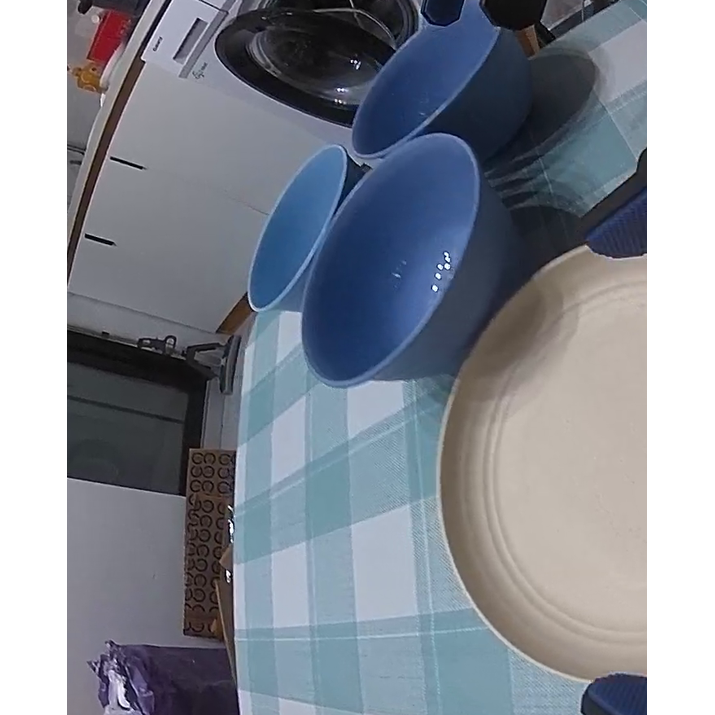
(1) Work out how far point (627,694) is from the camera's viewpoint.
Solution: 74 millimetres.
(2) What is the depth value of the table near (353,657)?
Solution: 332 millimetres.
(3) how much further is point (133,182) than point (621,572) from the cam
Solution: 1298 millimetres.
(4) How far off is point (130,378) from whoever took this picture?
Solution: 1997 millimetres.
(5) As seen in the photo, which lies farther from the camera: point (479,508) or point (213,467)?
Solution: Point (213,467).
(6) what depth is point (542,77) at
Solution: 361 millimetres.
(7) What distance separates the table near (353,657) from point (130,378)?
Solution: 1932 millimetres.
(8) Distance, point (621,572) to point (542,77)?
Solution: 385 millimetres.
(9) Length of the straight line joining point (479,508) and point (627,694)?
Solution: 177 millimetres.
